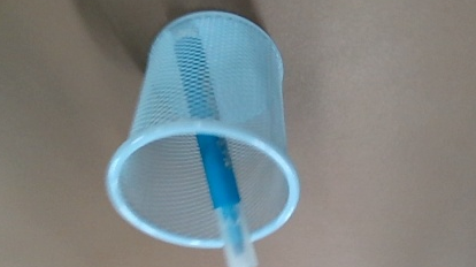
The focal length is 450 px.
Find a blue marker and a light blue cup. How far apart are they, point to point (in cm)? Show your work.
Blue marker: at (214, 162), depth: about 22.7 cm
Light blue cup: at (224, 67), depth: about 20.8 cm
Difference in the image plane: about 4.4 cm
Depth difference = 22.7 - 20.8 = 1.9 cm
Straight-line distance = sqrt(difference in the image plane^2 + depth difference^2) = sqrt(4.4^2 + 1.9^2) = 4.8 cm
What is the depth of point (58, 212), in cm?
37.9
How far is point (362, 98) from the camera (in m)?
0.286
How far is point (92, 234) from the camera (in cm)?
40.6
